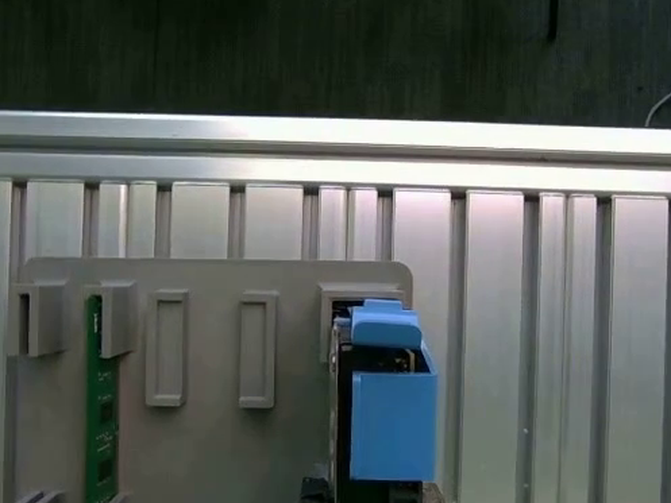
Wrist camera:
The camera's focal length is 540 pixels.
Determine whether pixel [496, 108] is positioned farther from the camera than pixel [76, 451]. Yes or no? Yes.
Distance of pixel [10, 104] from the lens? Pixel [10, 104] sits about 112.4 centimeters away.
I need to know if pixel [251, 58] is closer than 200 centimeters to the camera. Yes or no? Yes.
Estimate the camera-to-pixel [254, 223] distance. Depth: 28.8 centimeters.
